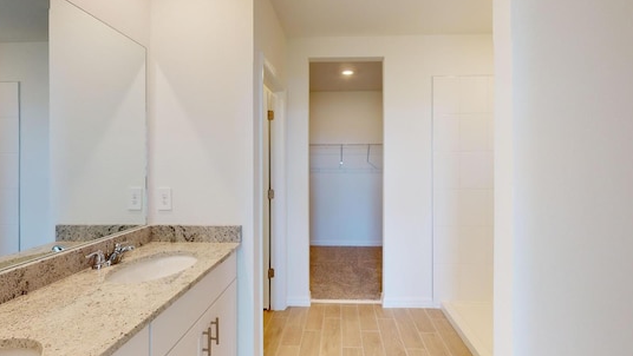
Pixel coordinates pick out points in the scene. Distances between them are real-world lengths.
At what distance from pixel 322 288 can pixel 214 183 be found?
2.02 meters

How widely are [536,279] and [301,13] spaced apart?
225 cm

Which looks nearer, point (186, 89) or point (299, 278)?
point (186, 89)

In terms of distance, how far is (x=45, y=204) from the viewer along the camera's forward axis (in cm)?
124

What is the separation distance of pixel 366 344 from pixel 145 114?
2.14m

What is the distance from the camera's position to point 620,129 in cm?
105

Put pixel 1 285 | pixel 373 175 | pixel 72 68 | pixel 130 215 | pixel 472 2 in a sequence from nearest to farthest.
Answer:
pixel 1 285 < pixel 72 68 < pixel 130 215 < pixel 472 2 < pixel 373 175

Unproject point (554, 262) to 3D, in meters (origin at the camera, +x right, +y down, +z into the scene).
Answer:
(0.92, 0.32, 1.10)

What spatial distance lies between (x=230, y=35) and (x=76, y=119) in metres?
0.86

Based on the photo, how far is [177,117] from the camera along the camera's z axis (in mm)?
1706

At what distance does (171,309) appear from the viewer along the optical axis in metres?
1.10

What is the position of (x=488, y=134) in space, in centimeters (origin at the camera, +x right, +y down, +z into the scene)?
(161, -41, 261)

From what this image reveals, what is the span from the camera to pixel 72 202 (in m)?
1.37

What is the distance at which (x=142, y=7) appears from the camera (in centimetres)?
164

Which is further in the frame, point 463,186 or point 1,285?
point 463,186

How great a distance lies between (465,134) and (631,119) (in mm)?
1613

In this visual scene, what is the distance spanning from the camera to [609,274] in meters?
1.08

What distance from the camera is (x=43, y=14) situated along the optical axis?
1.19m

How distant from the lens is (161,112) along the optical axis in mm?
1713

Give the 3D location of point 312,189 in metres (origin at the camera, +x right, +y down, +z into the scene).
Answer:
(-0.05, 0.18, 5.05)

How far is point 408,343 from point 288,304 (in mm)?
1114

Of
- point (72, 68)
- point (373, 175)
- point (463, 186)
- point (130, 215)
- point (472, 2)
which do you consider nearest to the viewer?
point (72, 68)

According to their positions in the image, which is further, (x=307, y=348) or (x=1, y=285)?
(x=307, y=348)
